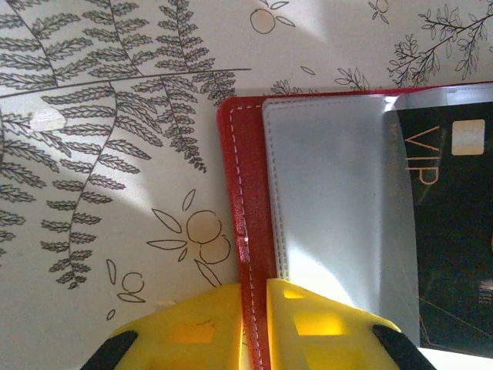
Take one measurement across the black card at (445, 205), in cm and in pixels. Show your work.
Real size ≈ 8.7 cm
Edges: (445, 106), (445, 349)
Size in pixels = 349 − 106 = 243 px
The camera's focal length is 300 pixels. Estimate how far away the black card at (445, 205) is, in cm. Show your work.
Depth = focal length × real size ÷ size in pixels = 300 × 8.7 ÷ 243 = 10.7 cm
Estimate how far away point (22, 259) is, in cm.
7.2
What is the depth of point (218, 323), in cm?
6.7
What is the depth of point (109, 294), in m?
0.08
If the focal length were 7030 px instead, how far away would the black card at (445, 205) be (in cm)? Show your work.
Depth = focal length × real size ÷ size in pixels = 7030 × 8.7 ÷ 243 = 251.7 cm
